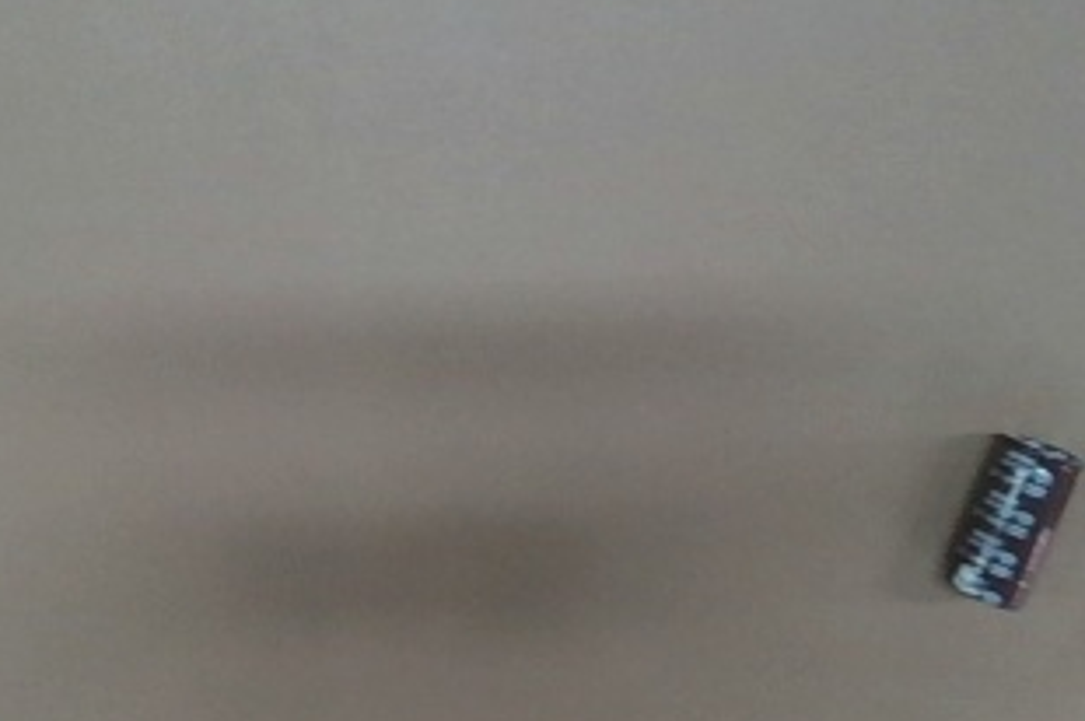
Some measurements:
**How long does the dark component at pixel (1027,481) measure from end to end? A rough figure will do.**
Looks like 6cm.

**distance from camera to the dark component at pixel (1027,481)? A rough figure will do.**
Approximately 49cm.

